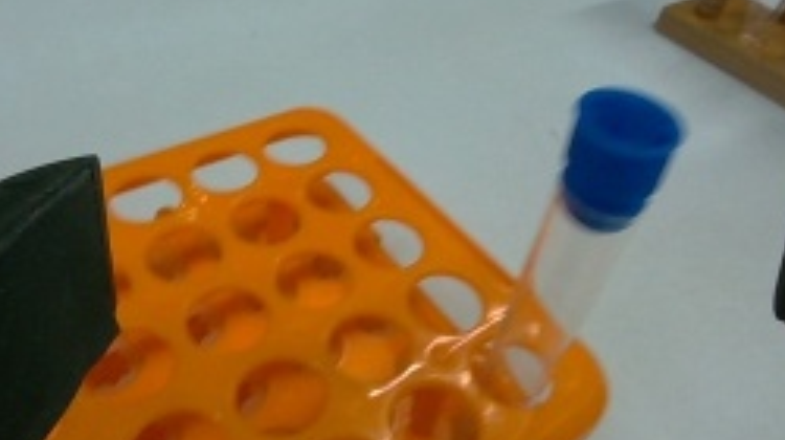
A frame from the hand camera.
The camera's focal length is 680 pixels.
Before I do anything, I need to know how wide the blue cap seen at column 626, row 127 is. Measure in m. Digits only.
0.014

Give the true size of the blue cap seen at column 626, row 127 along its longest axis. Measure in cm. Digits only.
2.2

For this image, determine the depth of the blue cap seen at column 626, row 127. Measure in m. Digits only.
0.104

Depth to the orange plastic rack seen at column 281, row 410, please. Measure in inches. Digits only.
5.5

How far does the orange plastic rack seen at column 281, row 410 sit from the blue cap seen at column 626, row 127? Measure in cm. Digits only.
8.9

